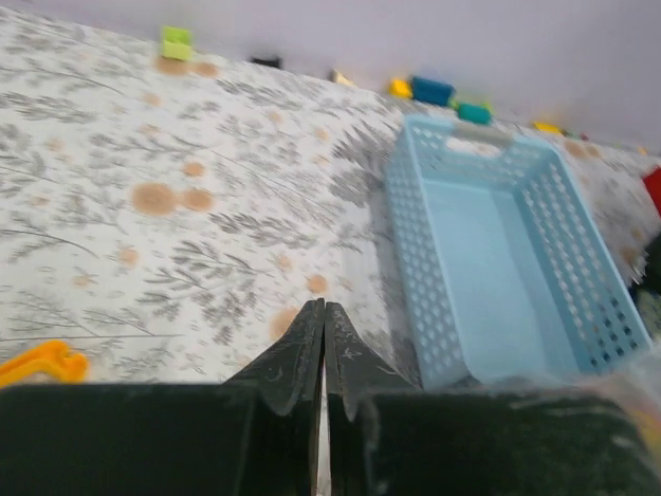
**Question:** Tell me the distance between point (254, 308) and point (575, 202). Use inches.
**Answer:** around 14.7 inches

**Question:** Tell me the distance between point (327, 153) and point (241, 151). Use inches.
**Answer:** around 4.0 inches

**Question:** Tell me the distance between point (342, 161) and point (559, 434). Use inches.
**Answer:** around 20.6 inches

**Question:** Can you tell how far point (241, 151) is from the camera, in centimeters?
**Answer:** around 50.0 centimeters

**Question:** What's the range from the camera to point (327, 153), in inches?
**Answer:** around 21.3 inches

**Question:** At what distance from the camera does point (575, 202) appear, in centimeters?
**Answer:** around 50.7 centimeters

